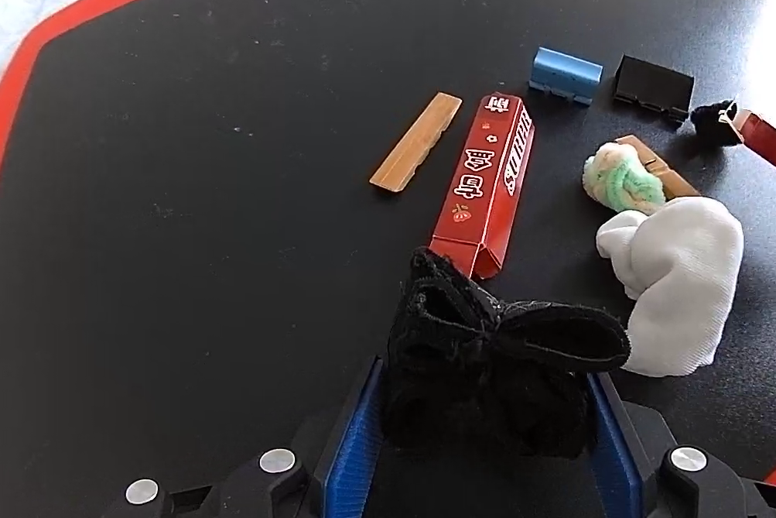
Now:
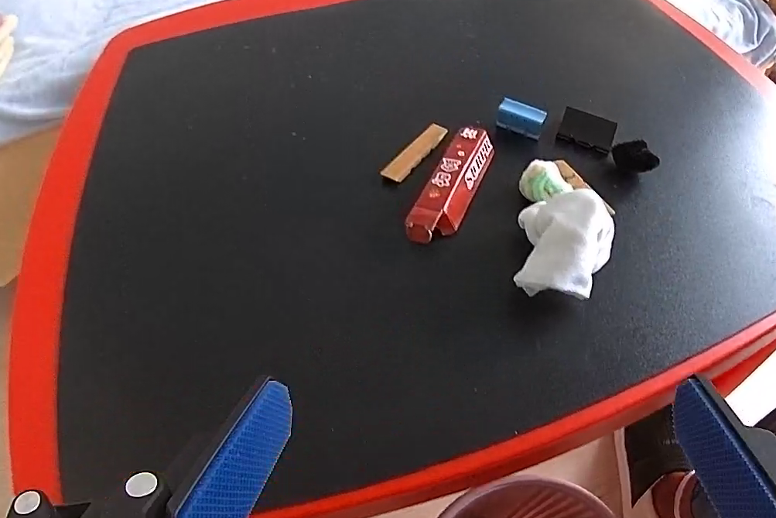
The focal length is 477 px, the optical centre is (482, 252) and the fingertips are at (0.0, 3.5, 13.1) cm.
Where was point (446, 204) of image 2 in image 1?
[484, 229]
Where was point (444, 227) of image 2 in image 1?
[484, 267]
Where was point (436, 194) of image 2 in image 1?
[465, 214]
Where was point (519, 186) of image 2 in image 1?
[584, 183]
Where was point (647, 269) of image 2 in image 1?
[763, 292]
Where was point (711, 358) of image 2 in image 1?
out of view
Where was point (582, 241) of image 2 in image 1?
[724, 296]
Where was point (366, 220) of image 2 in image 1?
[358, 262]
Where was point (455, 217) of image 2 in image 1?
[497, 246]
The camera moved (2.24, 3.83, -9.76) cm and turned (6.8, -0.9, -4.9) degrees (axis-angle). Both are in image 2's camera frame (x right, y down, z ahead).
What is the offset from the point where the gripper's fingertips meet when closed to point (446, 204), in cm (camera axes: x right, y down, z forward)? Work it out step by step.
Match in image 1: (484, 229)
Lens distortion: small
Corrected for the turn = (484, 229) rotated by (-6.8, 0.9, 4.9) degrees = (491, 286)
Shift in y = 286 − 204 = 82 px
Pixels from centre = 286 − 252 = 34 px
Depth = (focal length × move down − pixels from centre × move ahead) ÷ shift = (477 × 3.83 − 34 × (-9.76)) ÷ 82 = (1826.91 − (-331.84)) ÷ 82 = 2158.75 ÷ 82 = 26.3 cm
Right of the camera = (x − centre x) × depth ÷ focal length = (446 − 482) × 26.3 ÷ 477 = -2.0 cm
Down from the camera = (y − centre y) × depth ÷ focal length = (204 − 252) × 26.3 ÷ 477 = -2.6 cm
Offset = (right, down, depth) − fingertips = (-2.0, -2.6, 26.3) − (0.0, 3.5, 13.1) = (-2.0, -6.1, 13.2) cm
Between the fingers? no
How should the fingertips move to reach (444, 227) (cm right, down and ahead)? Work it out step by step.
Match in image 1: (484, 267)
Lens distortion: small
Corrected for the turn = (484, 267) rotated by (-6.8, 0.9, 4.9) degrees = (488, 325)
Shift in y = 325 − 227 = 98 px
Pixels from centre = 325 − 252 = 73 px
Depth = (focal length × move down − pixels from centre × move ahead) ÷ shift = (477 × 3.83 − 73 × (-9.76)) ÷ 98 = (1826.91 − (-712.48)) ÷ 98 = 2539.39 ÷ 98 = 25.9 cm
Right of the camera = (x − centre x) × depth ÷ focal length = (444 − 482) × 25.9 ÷ 477 = -2.1 cm
Down from the camera = (y − centre y) × depth ÷ focal length = (227 − 252) × 25.9 ÷ 477 = -1.4 cm
Offset = (right, down, depth) − fingertips = (-2.1, -1.4, 25.9) − (0.0, 3.5, 13.1) = (-2.1, -4.9, 12.8) cm
Between the fingers? no
